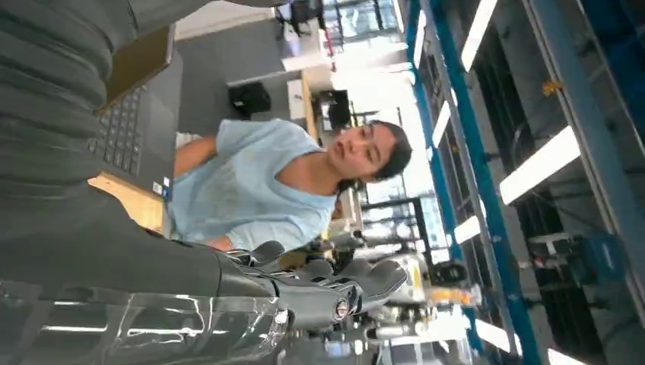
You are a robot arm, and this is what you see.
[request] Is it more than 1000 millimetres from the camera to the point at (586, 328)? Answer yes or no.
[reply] yes
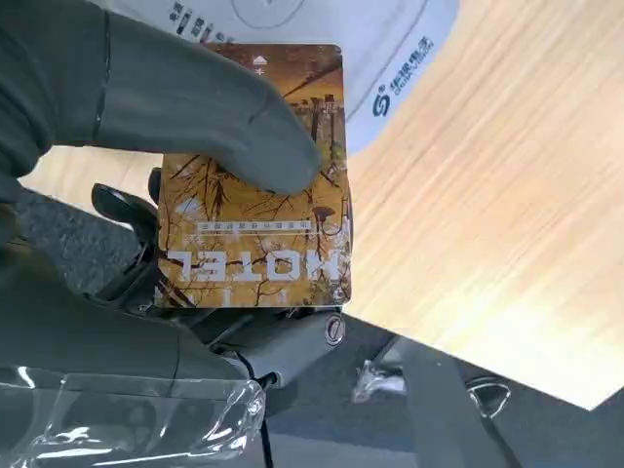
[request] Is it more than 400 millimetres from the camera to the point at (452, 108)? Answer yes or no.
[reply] no
